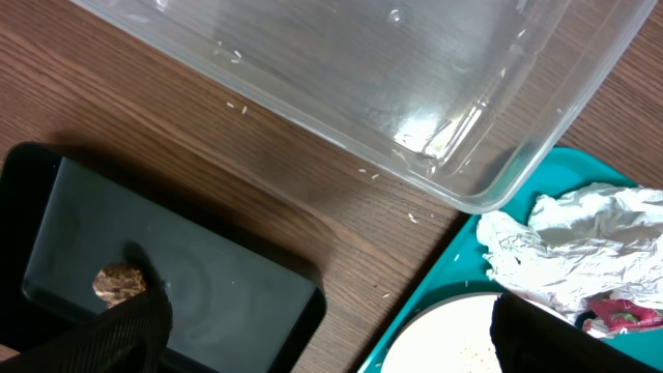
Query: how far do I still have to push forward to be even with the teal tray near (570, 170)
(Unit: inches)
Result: 6.8 in.
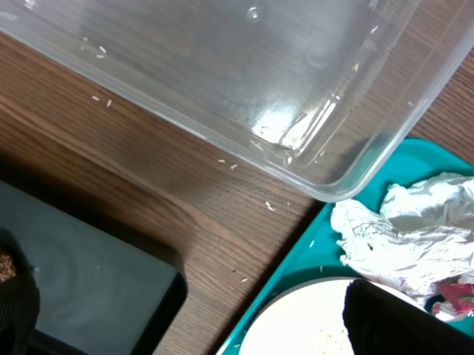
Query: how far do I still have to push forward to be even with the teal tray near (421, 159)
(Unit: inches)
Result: 6.8 in.
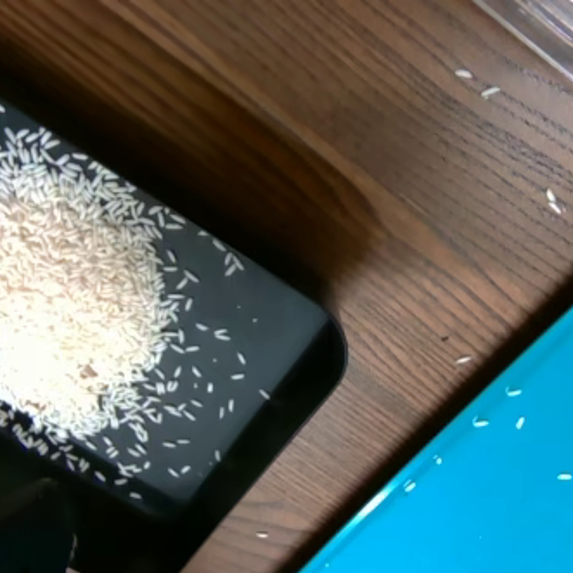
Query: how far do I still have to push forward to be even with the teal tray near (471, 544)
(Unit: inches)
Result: 5.5 in.
